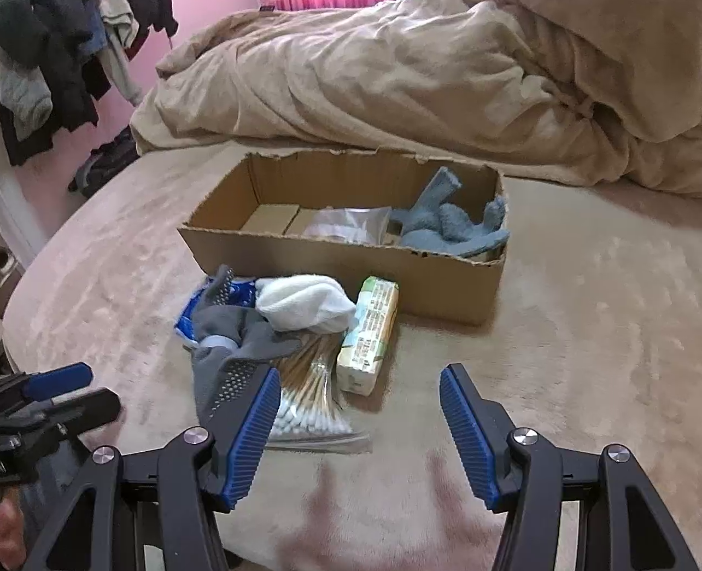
I want to know how far the spot at (204, 430) is from the camera. Measure in inches. Answer in a sentence. Answer: The estimated depth of the spot at (204, 430) from the camera is 3.1in.
I need to know which of the spot at (452, 392) and the spot at (563, 264) is farther from the camera. Answer in a sentence. Answer: Of the two, the spot at (452, 392) and the spot at (563, 264), the farther is the spot at (563, 264).
Estimate depth: the spot at (194, 461). Measure in inches. Answer in a sentence. Answer: The spot at (194, 461) has a depth from the camera of 2.6in.
What depth does the camera see the spot at (310, 292) at (inches)? Answer in a sentence. Answer: In camera coordinates, the spot at (310, 292) has a depth of 7.0in.
Which of these two is further from the camera: the spot at (144, 273), the spot at (351, 547)? Answer in a sentence. Answer: As for the spot at (144, 273) and the spot at (351, 547), the farther away is the spot at (144, 273).
Estimate, in the real 3D scene, the distance from the spot at (351, 547) to the spot at (452, 392). Measure in inches. Answer in a sentence. Answer: The actual distance between the spot at (351, 547) and the spot at (452, 392) is close to 5.3in.
